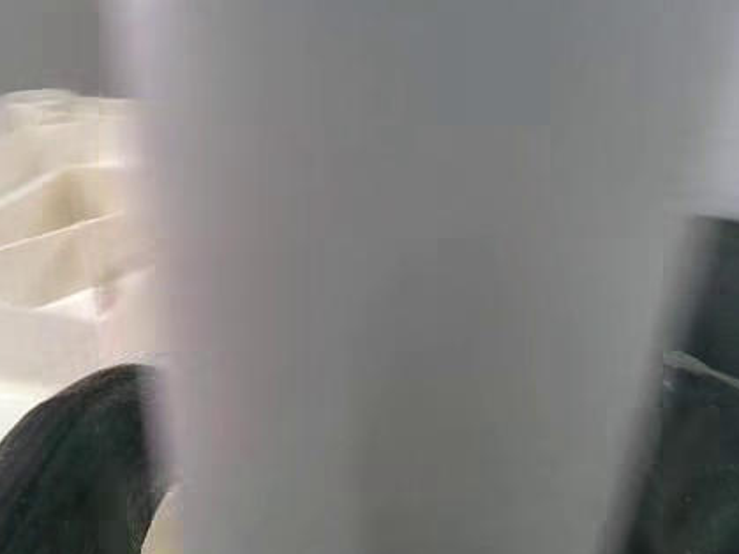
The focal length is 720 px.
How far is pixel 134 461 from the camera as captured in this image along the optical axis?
7.3 cm

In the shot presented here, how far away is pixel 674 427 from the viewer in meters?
0.075

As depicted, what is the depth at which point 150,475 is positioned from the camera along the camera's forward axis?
7.5 centimetres

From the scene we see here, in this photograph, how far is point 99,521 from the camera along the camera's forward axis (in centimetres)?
6.9

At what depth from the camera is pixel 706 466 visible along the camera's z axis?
2.85 inches

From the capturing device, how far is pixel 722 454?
0.233 feet

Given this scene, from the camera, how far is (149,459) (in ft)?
0.244

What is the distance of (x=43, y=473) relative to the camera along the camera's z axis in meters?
0.064
